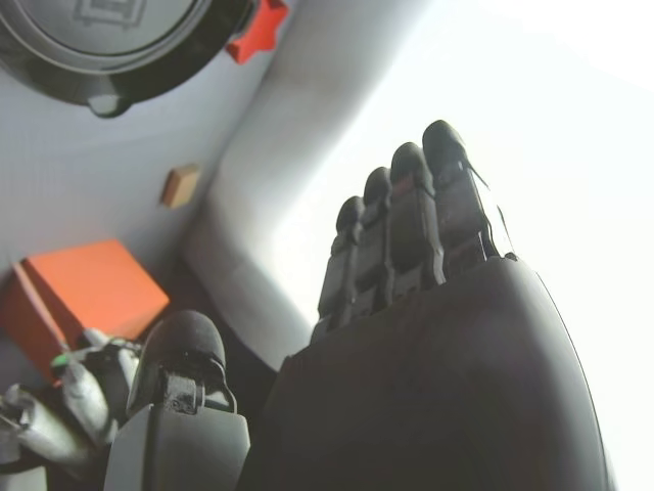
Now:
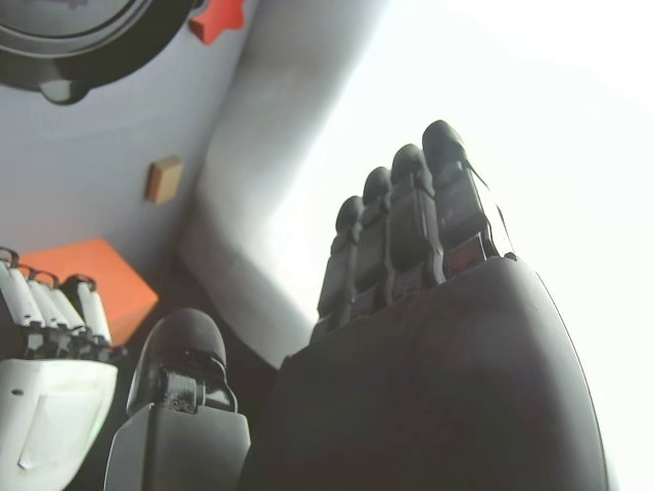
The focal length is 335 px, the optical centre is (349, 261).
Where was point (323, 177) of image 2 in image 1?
[335, 190]
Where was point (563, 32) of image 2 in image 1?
[569, 75]
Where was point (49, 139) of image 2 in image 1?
[85, 147]
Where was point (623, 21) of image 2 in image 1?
[623, 70]
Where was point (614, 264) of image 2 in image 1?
[602, 286]
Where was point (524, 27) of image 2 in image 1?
[534, 67]
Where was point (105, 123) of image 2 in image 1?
[137, 132]
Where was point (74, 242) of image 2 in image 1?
[90, 243]
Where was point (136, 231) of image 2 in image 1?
[147, 233]
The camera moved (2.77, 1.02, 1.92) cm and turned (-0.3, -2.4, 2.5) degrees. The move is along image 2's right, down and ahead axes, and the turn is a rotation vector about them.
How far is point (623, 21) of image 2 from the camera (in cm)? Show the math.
Match in image 1: (623, 70)
Lens distortion: too large to triangulate
Estimated depth ~ 26.2 cm
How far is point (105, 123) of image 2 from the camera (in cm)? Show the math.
Match in image 1: (137, 132)
Lens distortion: small
With the camera's turn undone = (137, 132) rotated by (0.3, 2.4, -2.5) degrees = (150, 142)
Shift in x = 150 - 105 = 45 px
Pixels from centre = 150 - 349 = -199 px
Depth = (focal length * move right - pixels from centre * move ahead) / shift = (335 * 2.77 - (-199) * 1.92) / 45 = (927.95 - (-382.08)) / 45 = 1310.03 / 45 = 29.1 cm
